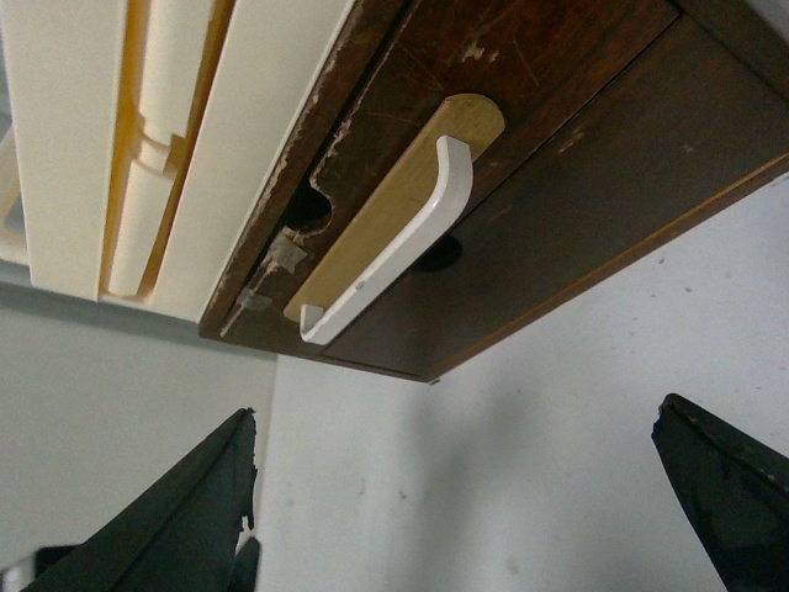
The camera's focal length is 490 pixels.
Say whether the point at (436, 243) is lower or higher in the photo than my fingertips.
higher
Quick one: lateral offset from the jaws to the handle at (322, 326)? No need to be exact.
left by 5cm
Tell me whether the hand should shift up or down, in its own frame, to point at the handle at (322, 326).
down
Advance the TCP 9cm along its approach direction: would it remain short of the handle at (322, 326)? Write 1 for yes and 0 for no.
1
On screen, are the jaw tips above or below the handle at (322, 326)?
below
